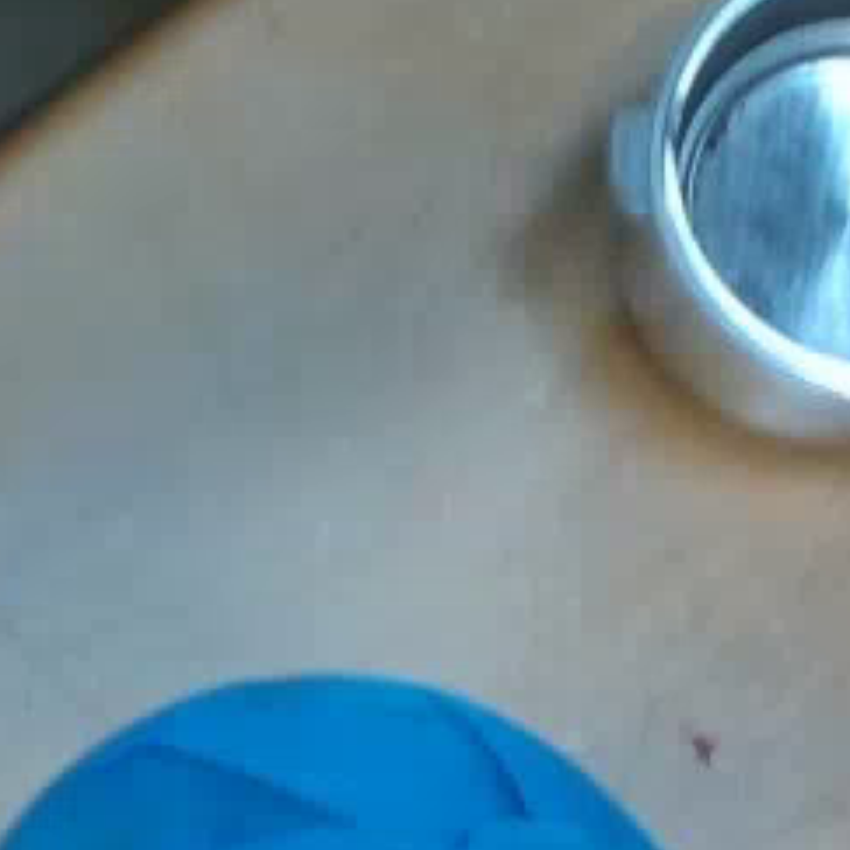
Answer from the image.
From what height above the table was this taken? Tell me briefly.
The camera is at 266 mm.

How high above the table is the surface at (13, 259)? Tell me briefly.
Its height is 0 mm.

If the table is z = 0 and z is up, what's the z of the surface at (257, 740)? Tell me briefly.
Its height is 142 mm.

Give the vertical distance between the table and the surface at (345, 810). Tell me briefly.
It's 146 mm up.

